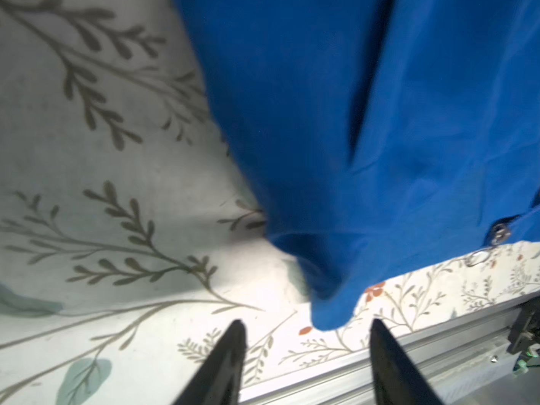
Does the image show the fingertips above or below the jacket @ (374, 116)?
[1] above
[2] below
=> [2] below
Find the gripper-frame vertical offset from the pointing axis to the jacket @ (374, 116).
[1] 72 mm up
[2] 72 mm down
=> [1] 72 mm up
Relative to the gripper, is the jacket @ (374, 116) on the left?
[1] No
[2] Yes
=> [1] No
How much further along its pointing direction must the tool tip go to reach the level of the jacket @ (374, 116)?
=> 8 mm.
